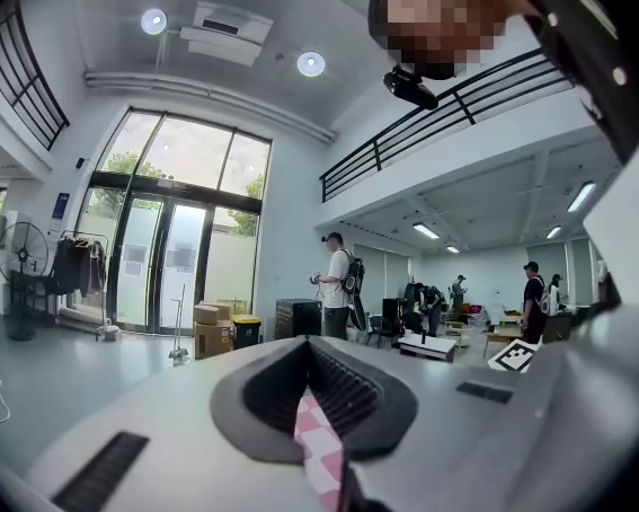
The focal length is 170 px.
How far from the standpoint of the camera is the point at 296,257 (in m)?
3.42

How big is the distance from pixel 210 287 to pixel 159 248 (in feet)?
3.66

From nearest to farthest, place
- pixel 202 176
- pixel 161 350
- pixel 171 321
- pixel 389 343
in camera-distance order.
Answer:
1. pixel 161 350
2. pixel 171 321
3. pixel 202 176
4. pixel 389 343

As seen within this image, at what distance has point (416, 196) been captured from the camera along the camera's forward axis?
97.53 inches

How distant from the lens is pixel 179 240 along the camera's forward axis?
2390 millimetres

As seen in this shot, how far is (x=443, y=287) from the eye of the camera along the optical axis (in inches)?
220.90

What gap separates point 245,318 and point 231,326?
0.797 ft

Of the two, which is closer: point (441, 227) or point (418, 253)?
point (441, 227)

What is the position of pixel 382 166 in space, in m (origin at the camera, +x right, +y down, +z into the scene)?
(1.086, -1.505, 2.621)

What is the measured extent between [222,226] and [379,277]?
14.566 feet

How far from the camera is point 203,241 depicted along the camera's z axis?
8.568 feet

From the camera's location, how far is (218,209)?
2830 mm

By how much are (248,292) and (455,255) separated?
6.76 metres

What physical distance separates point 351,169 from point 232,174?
2.44 metres

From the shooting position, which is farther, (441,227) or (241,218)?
(441,227)

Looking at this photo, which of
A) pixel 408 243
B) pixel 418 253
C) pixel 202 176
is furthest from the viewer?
pixel 418 253

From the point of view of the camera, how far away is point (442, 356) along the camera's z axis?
4.639 feet

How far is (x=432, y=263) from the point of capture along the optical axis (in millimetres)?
6065

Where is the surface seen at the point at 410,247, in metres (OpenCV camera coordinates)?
(3.575, -0.323, 6.313)

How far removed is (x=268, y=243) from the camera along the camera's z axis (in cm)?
311.4

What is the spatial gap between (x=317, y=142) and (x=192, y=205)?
11.259 ft

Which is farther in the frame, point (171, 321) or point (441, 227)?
point (441, 227)

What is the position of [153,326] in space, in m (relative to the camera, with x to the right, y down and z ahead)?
(-2.697, 1.190, 1.945)
